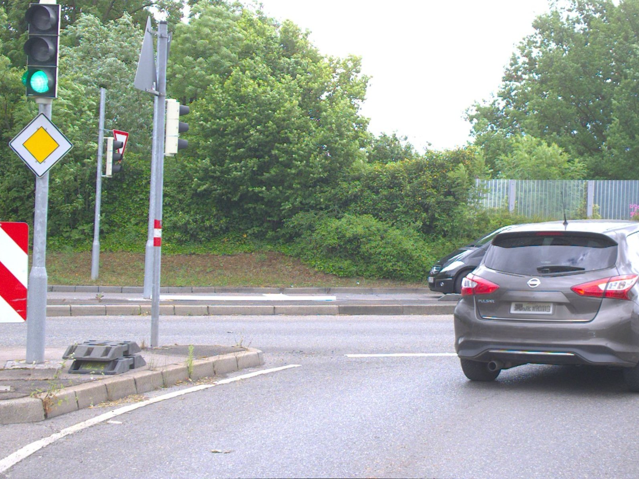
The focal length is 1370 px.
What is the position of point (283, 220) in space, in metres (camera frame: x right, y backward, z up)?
(-0.89, -33.58, 0.46)

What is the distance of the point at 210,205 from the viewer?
33.2 meters

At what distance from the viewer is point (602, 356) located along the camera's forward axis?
1119 cm

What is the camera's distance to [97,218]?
1300 inches

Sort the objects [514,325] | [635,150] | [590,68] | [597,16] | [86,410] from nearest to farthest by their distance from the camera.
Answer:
1. [86,410]
2. [514,325]
3. [635,150]
4. [590,68]
5. [597,16]

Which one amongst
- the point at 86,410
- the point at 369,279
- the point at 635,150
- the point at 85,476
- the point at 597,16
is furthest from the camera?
the point at 597,16

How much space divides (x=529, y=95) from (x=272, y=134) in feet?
129

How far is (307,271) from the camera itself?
31565 millimetres

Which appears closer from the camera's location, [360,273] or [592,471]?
[592,471]

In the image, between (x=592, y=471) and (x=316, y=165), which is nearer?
(x=592, y=471)

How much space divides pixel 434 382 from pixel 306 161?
1954 centimetres

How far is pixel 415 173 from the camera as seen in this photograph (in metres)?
32.4

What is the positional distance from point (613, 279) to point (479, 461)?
317 centimetres

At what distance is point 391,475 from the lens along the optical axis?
8.32 meters

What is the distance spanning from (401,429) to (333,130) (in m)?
22.9

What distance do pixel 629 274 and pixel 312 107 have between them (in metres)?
22.9

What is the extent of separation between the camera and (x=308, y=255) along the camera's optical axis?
106 feet

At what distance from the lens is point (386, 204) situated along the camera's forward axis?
1281 inches

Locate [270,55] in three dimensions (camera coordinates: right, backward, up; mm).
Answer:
(-1186, -33527, 4474)

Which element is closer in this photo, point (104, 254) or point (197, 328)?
point (197, 328)

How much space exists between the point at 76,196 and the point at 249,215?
417 cm

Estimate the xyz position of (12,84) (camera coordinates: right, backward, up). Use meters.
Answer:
(-7.44, -33.19, 3.74)

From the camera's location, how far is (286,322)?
19486 mm
